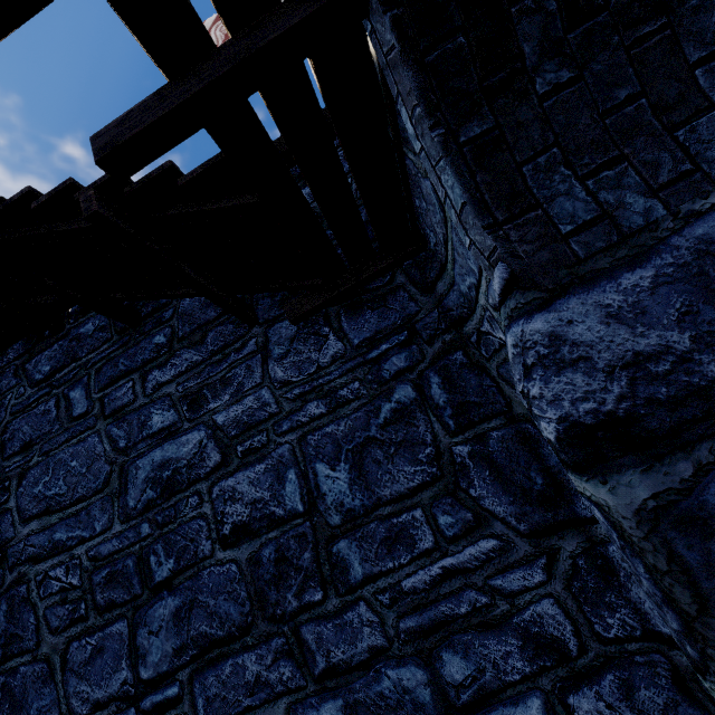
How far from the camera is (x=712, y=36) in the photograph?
129cm

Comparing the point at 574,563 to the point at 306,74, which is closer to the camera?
the point at 306,74

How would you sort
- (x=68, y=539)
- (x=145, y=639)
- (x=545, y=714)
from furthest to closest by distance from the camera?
(x=68, y=539)
(x=145, y=639)
(x=545, y=714)

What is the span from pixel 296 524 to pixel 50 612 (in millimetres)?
2587

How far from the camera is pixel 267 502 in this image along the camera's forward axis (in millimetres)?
3051

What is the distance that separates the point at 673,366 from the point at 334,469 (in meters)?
2.37

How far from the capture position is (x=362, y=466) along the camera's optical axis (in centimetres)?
292

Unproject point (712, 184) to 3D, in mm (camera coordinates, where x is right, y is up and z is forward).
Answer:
(1243, 605, 1253)

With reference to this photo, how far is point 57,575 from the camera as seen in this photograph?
3412mm

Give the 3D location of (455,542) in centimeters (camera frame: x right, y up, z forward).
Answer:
(71, -134, 259)

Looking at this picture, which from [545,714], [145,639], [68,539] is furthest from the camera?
[68,539]

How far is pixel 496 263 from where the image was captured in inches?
59.2

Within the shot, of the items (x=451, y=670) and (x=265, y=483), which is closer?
(x=451, y=670)

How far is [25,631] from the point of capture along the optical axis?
3.34 m

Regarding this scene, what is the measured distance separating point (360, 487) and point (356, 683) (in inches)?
51.0

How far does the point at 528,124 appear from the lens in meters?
1.36

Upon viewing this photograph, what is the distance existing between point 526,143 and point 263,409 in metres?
2.78

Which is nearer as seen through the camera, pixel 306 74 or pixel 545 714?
pixel 306 74

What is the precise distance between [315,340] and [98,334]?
2.72m

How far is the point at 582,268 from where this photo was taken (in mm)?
1296

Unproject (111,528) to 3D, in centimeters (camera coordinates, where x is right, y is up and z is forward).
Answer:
(-234, -163, 339)

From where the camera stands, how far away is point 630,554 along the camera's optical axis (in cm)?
117

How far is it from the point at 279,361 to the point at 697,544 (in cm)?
297
